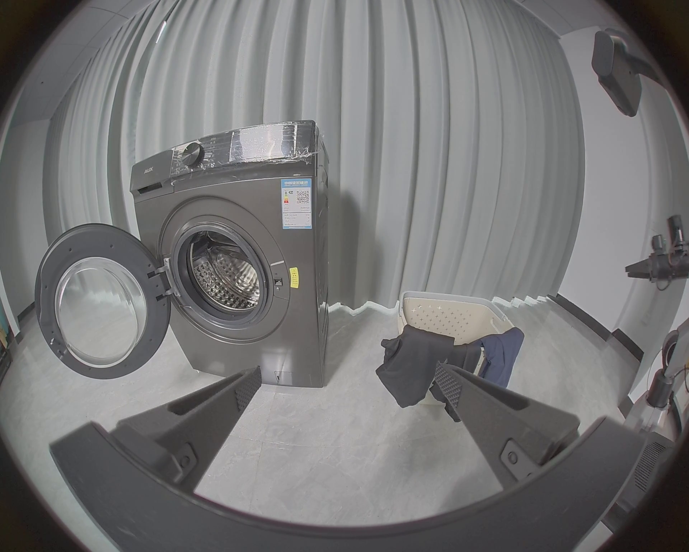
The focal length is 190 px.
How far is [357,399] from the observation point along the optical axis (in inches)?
24.38

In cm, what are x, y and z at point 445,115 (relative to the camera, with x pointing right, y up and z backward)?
(52.4, 82.6, -70.2)

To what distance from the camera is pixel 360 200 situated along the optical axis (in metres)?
0.888

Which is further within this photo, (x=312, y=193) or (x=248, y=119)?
(x=248, y=119)

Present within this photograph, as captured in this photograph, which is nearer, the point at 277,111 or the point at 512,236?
the point at 277,111

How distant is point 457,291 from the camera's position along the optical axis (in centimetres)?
118.8

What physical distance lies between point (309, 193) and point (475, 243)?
1123 millimetres

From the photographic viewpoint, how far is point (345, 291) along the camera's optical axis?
3.728 feet

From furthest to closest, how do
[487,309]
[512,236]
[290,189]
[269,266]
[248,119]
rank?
1. [512,236]
2. [248,119]
3. [487,309]
4. [269,266]
5. [290,189]

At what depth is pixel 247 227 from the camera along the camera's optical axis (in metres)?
0.411

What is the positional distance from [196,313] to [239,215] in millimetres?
381

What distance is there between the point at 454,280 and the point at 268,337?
1.172 m

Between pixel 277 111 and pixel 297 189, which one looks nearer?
pixel 297 189

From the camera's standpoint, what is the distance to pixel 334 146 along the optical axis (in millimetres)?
818

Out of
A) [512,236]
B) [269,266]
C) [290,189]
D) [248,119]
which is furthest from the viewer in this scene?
[512,236]

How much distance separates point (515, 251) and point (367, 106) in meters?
1.355

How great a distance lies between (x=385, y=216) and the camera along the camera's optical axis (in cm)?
98.8

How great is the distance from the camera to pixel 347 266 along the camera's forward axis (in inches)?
41.95

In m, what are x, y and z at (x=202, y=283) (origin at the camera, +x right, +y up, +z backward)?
(-0.504, -0.031, -0.569)

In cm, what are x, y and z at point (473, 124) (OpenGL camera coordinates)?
(71.1, 82.3, -71.5)

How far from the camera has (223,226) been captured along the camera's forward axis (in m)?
0.405

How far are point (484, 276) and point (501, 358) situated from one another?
3.271 ft

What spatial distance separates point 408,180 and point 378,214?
0.248m
